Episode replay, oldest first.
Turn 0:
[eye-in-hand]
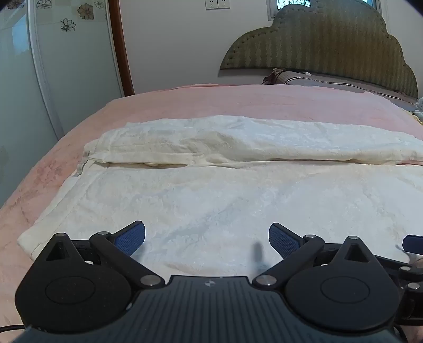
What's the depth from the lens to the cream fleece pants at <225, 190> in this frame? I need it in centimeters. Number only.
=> 23
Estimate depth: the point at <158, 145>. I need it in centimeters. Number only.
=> 29
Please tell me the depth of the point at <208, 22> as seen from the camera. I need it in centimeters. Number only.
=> 111
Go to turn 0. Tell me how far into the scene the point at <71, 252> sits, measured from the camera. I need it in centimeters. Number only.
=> 7
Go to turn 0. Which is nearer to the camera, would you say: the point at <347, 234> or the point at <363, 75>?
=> point at <347, 234>
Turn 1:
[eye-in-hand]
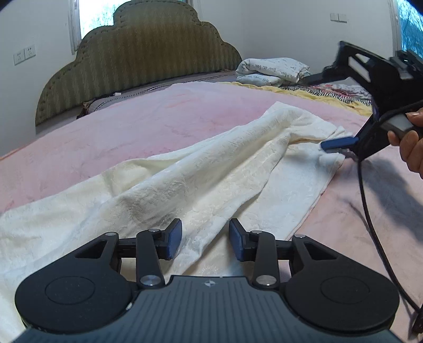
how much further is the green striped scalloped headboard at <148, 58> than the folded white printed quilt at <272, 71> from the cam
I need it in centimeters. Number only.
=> 44
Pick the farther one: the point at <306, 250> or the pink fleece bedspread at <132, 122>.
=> pink fleece bedspread at <132, 122>
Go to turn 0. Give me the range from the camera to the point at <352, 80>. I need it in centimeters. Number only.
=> 117
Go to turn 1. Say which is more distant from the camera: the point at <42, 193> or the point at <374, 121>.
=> point at <42, 193>
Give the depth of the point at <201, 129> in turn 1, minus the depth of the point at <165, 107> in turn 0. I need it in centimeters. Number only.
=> -15
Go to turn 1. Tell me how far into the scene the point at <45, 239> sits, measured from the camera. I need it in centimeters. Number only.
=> 13
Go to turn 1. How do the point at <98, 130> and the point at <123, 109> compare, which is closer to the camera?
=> point at <98, 130>
